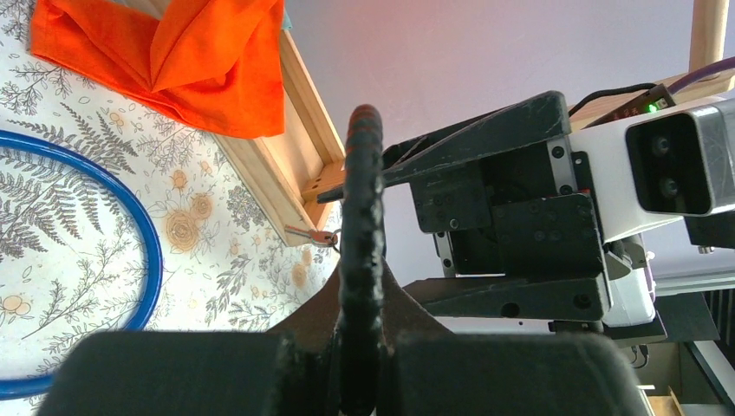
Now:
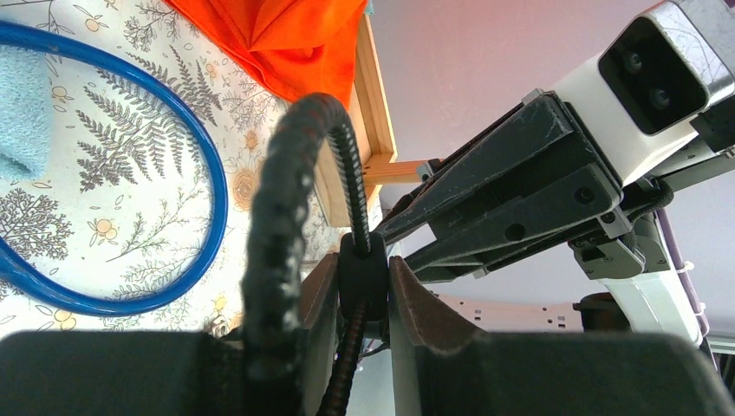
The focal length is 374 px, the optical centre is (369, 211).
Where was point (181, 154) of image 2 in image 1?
[96, 210]
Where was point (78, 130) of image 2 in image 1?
out of view
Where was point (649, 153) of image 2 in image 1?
moved
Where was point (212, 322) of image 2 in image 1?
hidden
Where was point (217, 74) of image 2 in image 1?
[125, 122]
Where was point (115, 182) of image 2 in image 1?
[19, 255]
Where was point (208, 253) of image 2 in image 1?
[147, 303]
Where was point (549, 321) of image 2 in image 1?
hidden
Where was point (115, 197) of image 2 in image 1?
[22, 270]
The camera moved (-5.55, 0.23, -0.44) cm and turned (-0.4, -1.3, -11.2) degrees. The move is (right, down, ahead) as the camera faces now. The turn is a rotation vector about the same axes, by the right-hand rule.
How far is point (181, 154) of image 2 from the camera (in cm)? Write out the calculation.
Same point in image 1: (96, 210)
Lens distortion: small
With the camera's turn undone = (96, 210) rotated by (0.4, 1.3, 11.2) degrees = (114, 156)
Parallax in x = 114 − 181 = -67 px
Pixels from centre = 114 − 369 = -255 px
Depth = (focal length × move right − pixels from centre × move ahead) ÷ parallax = (374 × (-5.55) − (-255) × (-0.44)) ÷ (-67) = (-2075.7 − 112.2) ÷ (-67) = -2187.9 ÷ (-67) = 32.7 cm
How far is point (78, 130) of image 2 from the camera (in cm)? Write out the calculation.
Same point in image 1: out of view, so can't triangulate
Estimated depth ≈ 24.6 cm
